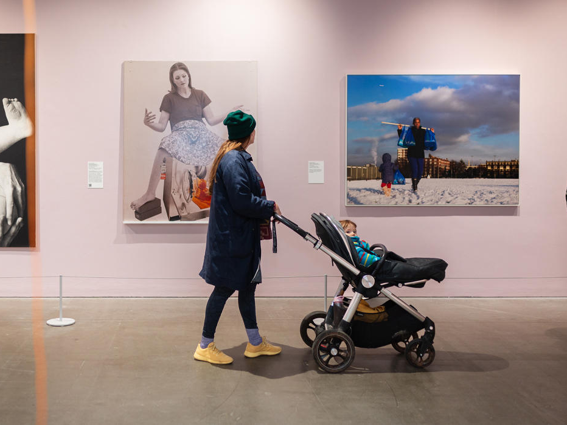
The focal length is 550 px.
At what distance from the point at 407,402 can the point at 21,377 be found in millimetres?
2028

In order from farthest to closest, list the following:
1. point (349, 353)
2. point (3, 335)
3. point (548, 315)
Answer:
point (548, 315) → point (3, 335) → point (349, 353)

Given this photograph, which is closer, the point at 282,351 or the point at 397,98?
the point at 282,351

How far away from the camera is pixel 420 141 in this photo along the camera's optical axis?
5.08 meters

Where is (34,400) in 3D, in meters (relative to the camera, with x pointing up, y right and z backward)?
(-0.90, -1.19, -2.59)

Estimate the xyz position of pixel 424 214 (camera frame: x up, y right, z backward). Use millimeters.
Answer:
(-22, 1298, -5168)

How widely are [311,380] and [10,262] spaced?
3.34 m

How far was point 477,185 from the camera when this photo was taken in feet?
16.9

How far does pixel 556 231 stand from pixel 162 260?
3.66 m

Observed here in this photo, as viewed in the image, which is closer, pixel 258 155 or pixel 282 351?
pixel 282 351

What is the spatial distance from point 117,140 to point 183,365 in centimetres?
255

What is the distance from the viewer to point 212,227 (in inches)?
125

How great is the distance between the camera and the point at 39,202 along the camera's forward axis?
4.96m

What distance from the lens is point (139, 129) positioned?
4.93m

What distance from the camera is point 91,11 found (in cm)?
492

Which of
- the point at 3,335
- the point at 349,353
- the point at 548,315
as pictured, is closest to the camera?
the point at 349,353

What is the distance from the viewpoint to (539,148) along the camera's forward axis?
17.0 feet

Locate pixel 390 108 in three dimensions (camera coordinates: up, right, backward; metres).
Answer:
(0.94, 0.97, -5.06)

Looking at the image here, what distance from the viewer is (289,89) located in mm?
5059

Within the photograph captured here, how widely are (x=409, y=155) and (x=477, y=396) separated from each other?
273 cm

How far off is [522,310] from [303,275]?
1.88 meters

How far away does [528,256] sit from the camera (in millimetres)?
5236

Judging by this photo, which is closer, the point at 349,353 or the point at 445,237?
the point at 349,353
